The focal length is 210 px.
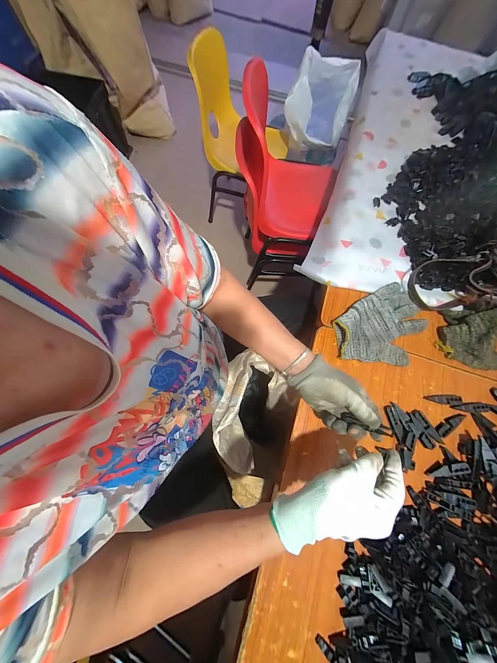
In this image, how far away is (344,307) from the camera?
17.93 inches

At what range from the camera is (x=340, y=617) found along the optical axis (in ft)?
1.02

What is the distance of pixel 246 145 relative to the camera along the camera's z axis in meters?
0.54

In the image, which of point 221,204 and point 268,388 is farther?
point 221,204

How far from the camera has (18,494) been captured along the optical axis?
0.14 meters

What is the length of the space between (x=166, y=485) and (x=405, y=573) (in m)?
0.44

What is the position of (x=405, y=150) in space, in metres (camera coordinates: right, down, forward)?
(0.432, -0.497, 0.585)

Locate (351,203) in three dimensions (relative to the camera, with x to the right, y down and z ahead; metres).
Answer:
(0.258, -0.318, 0.532)

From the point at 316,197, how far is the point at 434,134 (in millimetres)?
357

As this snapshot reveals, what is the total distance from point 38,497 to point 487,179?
97.2 centimetres

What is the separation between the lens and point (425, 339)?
1.435ft

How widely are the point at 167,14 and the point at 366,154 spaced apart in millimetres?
2281

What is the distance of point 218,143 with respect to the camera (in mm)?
885

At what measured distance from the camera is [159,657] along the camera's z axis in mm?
508

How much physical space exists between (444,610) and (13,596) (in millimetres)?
489

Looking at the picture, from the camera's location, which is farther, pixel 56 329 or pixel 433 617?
pixel 433 617

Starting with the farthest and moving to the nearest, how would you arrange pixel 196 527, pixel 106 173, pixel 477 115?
pixel 477 115, pixel 196 527, pixel 106 173

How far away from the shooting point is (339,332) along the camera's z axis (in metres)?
0.43

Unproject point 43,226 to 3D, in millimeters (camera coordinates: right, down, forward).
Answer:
(-117, -60, 122)

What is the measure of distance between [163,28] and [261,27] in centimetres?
70.8

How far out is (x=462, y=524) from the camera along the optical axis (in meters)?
0.35

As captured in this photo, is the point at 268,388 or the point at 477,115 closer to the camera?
the point at 268,388

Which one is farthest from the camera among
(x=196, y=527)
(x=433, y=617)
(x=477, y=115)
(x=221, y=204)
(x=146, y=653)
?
(x=221, y=204)
